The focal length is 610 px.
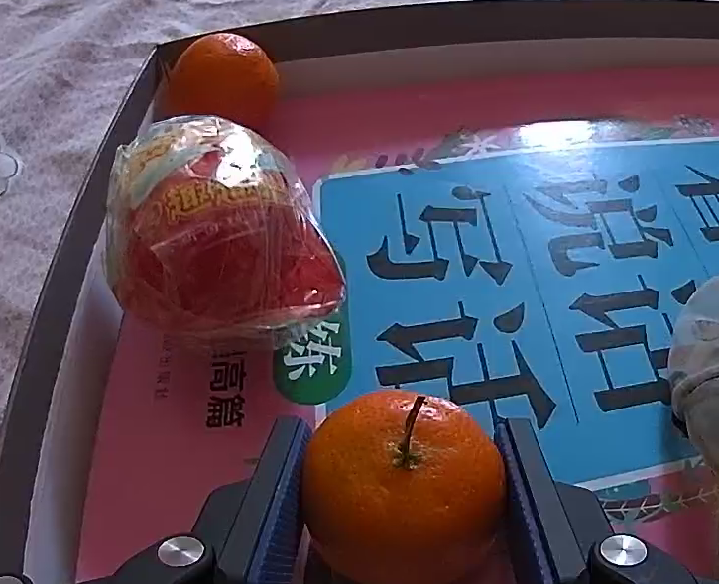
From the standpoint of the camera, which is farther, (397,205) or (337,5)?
(337,5)

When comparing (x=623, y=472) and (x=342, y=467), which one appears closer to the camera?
(x=342, y=467)

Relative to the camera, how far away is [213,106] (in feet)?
0.632

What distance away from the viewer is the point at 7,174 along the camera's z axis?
0.208 m

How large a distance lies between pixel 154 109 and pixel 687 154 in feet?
0.618

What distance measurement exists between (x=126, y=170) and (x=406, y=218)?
0.081 meters

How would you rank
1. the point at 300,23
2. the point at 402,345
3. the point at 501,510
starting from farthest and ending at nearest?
the point at 300,23 → the point at 402,345 → the point at 501,510

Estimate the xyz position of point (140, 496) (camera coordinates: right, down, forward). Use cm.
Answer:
(-5.1, 4.7, 13.0)

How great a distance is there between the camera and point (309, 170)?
0.647 feet

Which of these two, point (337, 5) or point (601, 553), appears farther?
point (337, 5)

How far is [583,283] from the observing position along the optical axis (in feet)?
0.504

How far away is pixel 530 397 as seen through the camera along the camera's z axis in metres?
0.136

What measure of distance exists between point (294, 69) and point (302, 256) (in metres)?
0.112

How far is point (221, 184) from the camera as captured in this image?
128 mm

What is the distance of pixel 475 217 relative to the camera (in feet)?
0.570

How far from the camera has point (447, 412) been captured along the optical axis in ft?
0.338

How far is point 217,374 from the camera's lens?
15.1 cm

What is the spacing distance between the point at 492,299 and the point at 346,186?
0.062 m

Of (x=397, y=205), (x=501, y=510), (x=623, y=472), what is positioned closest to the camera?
(x=501, y=510)

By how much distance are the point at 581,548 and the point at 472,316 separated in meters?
0.081

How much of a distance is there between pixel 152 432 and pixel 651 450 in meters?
0.117

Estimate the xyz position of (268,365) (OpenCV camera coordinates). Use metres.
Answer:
(-0.023, 0.018, 0.151)

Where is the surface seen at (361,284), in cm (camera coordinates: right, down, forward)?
(0.1, -0.2, 16.5)
